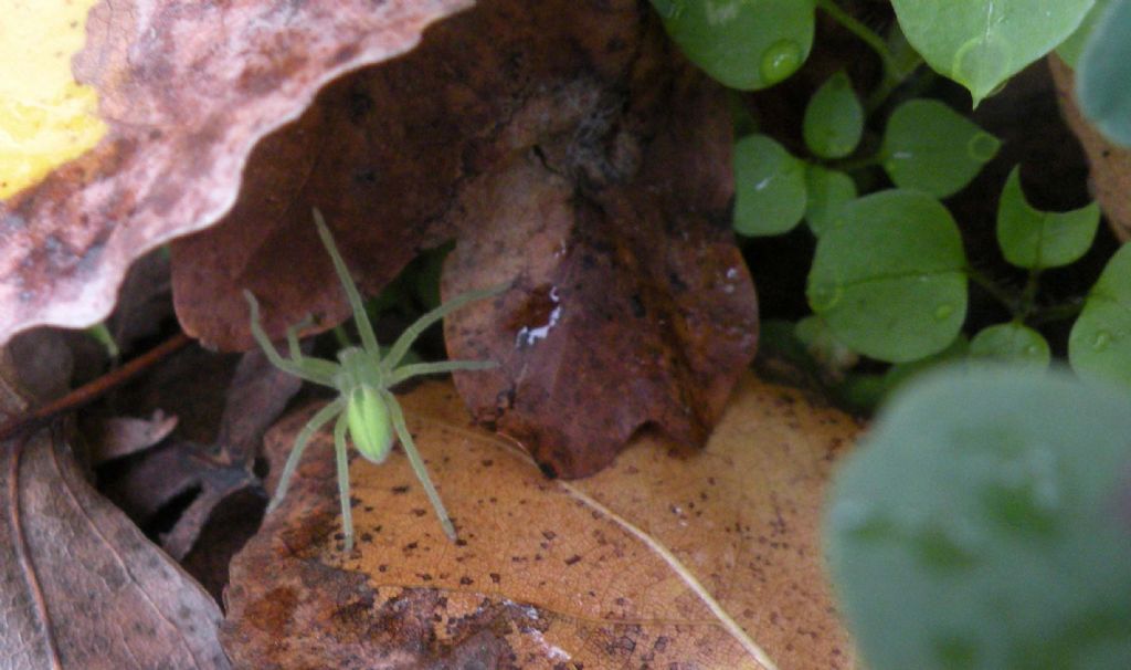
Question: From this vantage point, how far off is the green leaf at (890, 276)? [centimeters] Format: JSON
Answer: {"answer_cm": 12.5}

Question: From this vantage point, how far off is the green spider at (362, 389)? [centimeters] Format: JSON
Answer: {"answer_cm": 12.4}

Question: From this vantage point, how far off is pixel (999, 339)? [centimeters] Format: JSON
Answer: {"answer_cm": 12.5}

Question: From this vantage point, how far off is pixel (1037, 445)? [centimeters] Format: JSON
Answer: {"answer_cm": 7.4}

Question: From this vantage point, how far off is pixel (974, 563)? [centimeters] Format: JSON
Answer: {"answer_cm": 7.4}

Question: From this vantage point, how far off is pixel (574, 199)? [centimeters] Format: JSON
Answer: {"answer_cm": 12.7}

